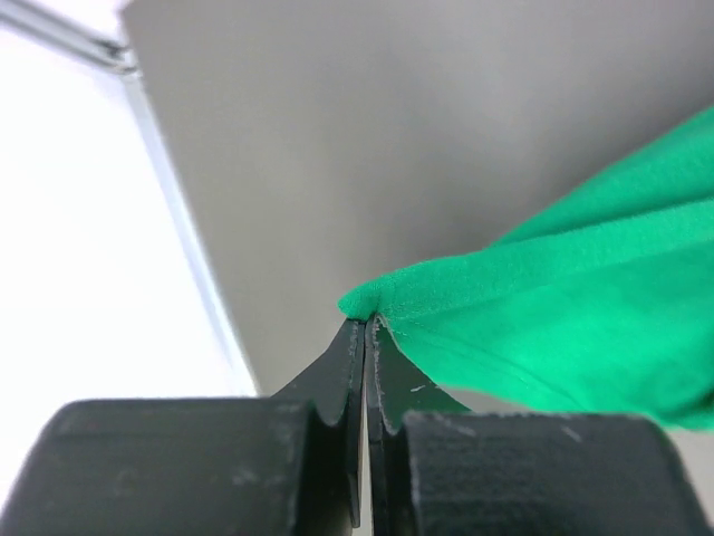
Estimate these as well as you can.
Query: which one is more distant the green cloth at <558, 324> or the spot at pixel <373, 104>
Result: spot at pixel <373, 104>
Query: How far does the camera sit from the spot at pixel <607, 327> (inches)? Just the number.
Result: 13
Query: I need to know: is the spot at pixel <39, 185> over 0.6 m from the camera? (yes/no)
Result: No
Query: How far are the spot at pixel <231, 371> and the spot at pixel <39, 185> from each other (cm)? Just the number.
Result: 27
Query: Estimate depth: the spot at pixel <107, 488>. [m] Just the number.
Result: 0.03
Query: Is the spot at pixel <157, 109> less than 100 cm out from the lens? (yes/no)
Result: Yes
